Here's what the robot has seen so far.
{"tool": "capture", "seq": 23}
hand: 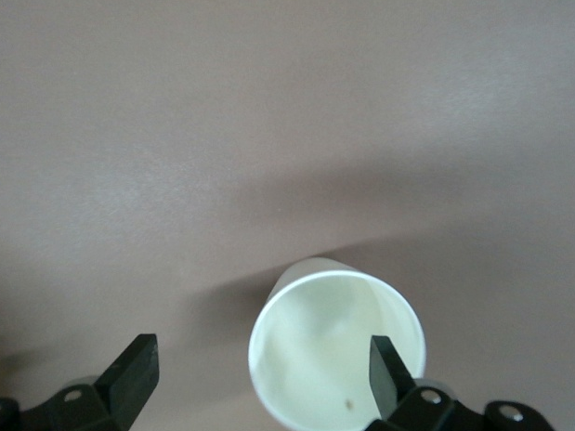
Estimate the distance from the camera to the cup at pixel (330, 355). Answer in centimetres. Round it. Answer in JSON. {"estimate_cm": 21}
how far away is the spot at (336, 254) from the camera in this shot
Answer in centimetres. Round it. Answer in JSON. {"estimate_cm": 24}
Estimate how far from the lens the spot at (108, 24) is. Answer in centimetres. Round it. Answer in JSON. {"estimate_cm": 22}
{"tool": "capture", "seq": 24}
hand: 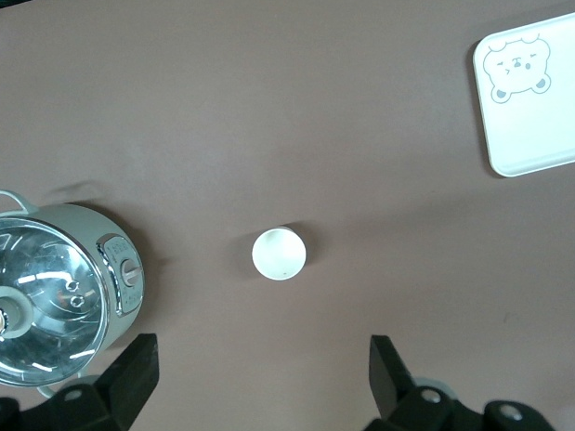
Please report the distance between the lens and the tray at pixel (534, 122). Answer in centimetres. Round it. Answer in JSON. {"estimate_cm": 57}
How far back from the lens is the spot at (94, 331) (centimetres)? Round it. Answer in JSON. {"estimate_cm": 52}
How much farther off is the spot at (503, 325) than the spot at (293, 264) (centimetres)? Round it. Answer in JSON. {"estimate_cm": 8}
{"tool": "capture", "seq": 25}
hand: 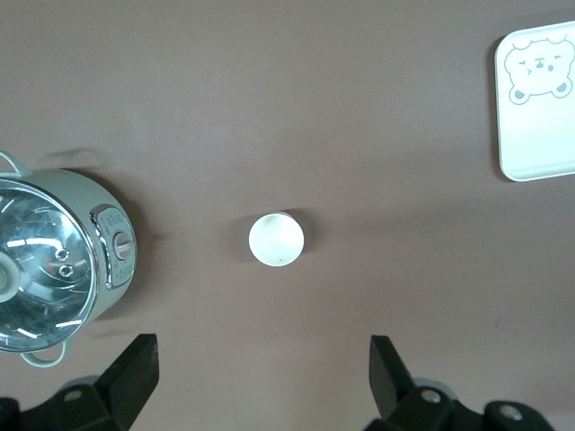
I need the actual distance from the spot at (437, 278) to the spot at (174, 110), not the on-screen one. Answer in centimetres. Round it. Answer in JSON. {"estimate_cm": 51}
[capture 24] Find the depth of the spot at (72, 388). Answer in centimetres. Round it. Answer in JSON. {"estimate_cm": 11}
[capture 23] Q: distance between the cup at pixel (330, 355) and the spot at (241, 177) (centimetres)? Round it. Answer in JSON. {"estimate_cm": 12}
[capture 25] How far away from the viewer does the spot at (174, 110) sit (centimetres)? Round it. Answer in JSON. {"estimate_cm": 56}
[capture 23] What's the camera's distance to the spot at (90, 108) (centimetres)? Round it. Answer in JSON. {"estimate_cm": 23}
